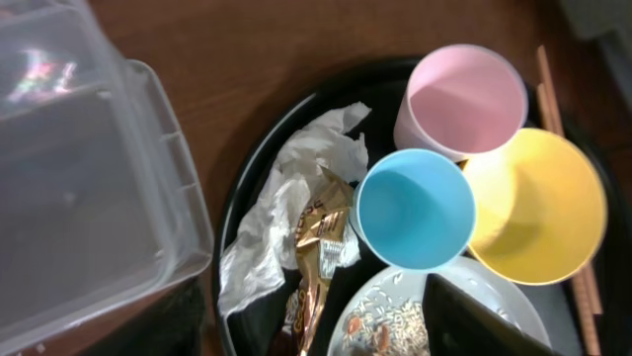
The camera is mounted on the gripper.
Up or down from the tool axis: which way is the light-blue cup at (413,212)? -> For pointing at the light-blue cup at (413,212), the required vertical shift in the gripper frame is down.
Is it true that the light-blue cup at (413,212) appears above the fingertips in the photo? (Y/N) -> Y.
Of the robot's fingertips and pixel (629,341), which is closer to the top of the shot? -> The robot's fingertips are closer to the top edge than pixel (629,341).
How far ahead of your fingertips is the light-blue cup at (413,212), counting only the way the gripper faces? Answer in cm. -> 16.1 cm ahead.
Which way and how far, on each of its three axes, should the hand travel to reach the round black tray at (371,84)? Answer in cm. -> 5.0 cm right, 2.1 cm up and 22.8 cm forward to get there.
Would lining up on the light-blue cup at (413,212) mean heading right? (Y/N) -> Y
